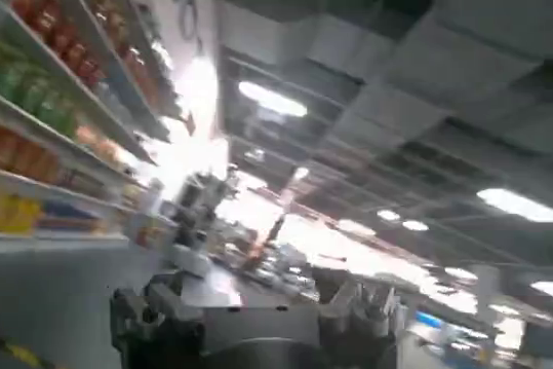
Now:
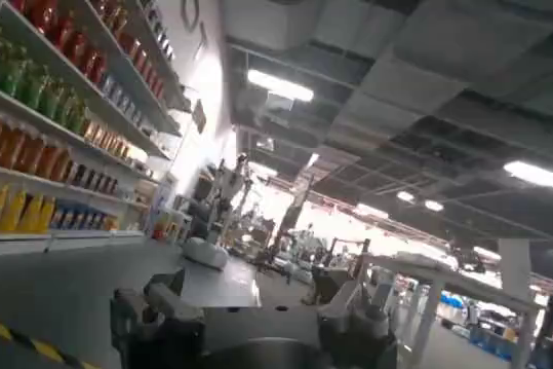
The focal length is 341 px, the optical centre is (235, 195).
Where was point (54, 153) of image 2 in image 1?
[43, 155]
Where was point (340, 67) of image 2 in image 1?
[331, 86]
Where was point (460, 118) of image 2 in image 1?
[443, 144]
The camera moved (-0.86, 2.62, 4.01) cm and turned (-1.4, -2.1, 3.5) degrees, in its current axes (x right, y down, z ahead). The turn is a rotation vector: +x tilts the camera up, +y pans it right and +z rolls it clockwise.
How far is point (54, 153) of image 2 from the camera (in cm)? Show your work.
In image 1: (43, 155)
Lens distortion: small
Corrected for the turn = (43, 155) rotated by (1.4, 2.1, -3.5) degrees = (56, 159)
Parallax in y = 159 - 153 = 6 px, too small to triangulate
Estimated depth: about 187.2 cm
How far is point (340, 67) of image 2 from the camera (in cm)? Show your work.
In image 1: (331, 86)
Lens distortion: small
Corrected for the turn = (331, 86) rotated by (1.4, 2.1, -3.5) degrees = (338, 69)
Parallax in x = 338 - 340 = -2 px, too small to triangulate
Estimated depth: about 498.4 cm
